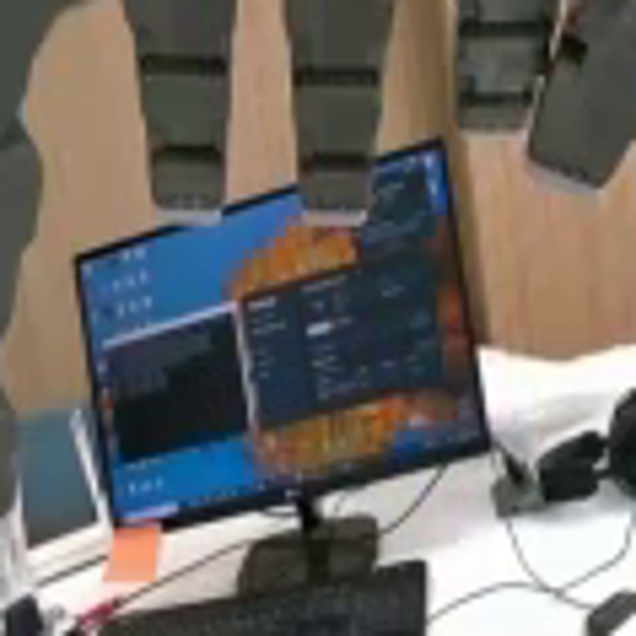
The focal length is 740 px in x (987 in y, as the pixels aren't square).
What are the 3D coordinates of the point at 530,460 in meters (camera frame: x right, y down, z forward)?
(0.304, 0.155, 1.057)

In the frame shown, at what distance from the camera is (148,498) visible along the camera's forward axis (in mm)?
1037

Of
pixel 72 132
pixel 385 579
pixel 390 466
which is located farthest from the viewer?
pixel 72 132

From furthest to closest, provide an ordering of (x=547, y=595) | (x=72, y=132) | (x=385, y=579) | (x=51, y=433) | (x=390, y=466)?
(x=72, y=132), (x=51, y=433), (x=390, y=466), (x=385, y=579), (x=547, y=595)

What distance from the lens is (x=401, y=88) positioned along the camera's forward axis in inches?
103.98

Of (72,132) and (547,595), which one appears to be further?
(72,132)

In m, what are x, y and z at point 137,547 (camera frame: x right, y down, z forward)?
(-0.253, 0.241, 1.007)

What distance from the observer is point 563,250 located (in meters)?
2.570

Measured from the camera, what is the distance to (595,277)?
2.576 metres

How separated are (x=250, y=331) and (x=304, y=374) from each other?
8.8 centimetres

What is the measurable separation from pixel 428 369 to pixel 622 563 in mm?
301

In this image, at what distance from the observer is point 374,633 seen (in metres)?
0.781

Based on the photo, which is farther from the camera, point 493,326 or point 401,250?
point 493,326

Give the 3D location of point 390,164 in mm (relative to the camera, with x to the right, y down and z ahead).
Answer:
(96, -153, 1009)

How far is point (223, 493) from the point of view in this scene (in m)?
1.020

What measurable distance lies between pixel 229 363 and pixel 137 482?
7.35 inches

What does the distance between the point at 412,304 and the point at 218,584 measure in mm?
402

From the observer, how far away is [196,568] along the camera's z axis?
1.110m

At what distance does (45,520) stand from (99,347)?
1.574 meters

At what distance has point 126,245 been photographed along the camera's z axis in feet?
3.475

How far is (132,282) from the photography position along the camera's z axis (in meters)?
1.055

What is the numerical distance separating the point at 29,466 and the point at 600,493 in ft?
6.578

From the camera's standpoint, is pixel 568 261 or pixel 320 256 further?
pixel 568 261
